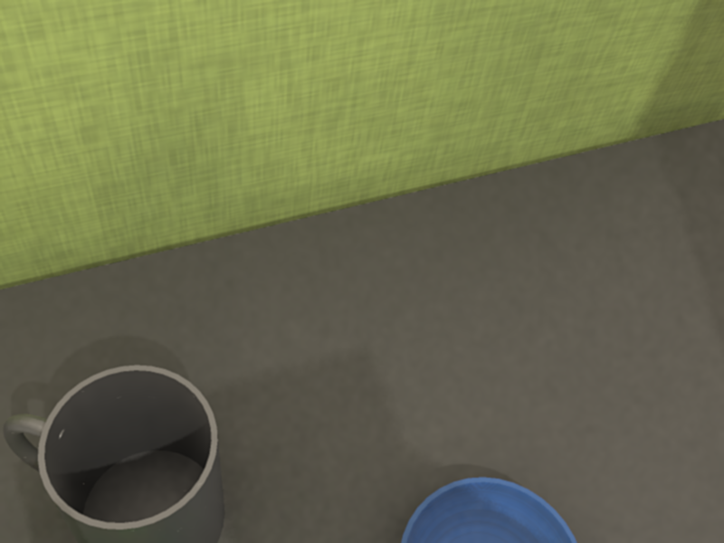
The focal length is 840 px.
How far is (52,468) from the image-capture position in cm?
43.2

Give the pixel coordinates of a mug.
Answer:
(128, 458)

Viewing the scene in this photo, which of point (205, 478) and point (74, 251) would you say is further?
point (74, 251)

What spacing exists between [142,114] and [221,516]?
26.6 centimetres

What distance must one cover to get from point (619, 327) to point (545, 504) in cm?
17.5

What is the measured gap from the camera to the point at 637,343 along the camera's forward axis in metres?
0.626

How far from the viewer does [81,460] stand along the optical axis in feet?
1.594

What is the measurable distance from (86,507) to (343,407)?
0.572 ft

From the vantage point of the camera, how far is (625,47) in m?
0.696

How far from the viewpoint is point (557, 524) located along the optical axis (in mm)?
512

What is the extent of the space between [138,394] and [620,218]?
16.58 inches

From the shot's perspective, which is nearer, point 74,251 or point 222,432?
point 222,432

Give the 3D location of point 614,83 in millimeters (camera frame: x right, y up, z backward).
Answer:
(220, 164, -732)

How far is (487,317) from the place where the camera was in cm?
62.6

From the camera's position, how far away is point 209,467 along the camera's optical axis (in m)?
0.422

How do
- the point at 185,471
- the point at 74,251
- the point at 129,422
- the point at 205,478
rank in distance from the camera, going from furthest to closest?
1. the point at 74,251
2. the point at 185,471
3. the point at 129,422
4. the point at 205,478

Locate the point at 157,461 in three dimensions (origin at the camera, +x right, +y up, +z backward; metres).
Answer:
(-0.130, -0.120, -0.534)

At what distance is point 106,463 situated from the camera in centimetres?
52.0
